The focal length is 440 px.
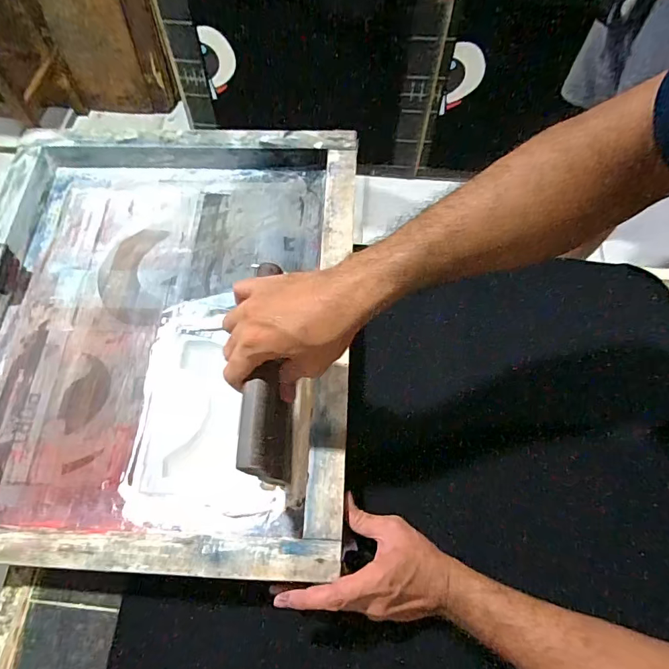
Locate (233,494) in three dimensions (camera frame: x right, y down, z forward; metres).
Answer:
(-0.104, 0.166, 0.432)

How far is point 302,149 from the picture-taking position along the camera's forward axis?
25.07 inches

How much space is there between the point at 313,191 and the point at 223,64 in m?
1.041

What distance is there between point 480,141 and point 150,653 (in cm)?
166.1

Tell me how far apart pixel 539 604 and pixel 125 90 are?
2057 mm

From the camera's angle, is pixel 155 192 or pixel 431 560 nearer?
pixel 431 560

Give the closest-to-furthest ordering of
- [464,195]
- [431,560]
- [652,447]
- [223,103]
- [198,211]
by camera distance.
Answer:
[464,195]
[431,560]
[652,447]
[198,211]
[223,103]

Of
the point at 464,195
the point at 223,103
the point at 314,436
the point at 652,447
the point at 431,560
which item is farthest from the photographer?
the point at 223,103

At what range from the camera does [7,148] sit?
5.663 ft

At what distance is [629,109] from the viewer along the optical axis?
12.32 inches

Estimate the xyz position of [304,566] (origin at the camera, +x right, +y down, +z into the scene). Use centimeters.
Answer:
(-2.7, 20.9, 37.1)

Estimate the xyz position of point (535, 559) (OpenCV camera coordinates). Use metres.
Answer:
(0.237, 0.269, 0.502)

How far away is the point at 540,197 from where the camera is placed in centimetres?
32.2

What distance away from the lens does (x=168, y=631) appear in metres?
0.390

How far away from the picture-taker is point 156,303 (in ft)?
1.803

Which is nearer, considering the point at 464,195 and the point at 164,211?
the point at 464,195

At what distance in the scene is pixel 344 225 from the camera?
563 mm

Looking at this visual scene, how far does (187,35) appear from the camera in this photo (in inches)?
53.51

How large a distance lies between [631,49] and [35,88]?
1.798 m

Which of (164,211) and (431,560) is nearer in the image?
(431,560)

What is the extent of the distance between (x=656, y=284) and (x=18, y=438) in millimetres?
794

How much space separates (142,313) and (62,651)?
0.366 m

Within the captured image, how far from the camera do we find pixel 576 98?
1123mm
